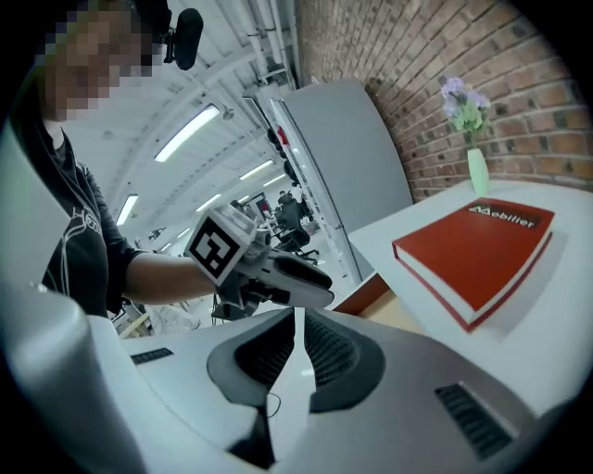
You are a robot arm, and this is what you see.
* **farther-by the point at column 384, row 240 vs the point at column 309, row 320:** 22.3 cm
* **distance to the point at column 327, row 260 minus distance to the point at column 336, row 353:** 211.4 cm
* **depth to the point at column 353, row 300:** 47.9 cm
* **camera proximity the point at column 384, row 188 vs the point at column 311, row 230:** the point at column 384, row 188
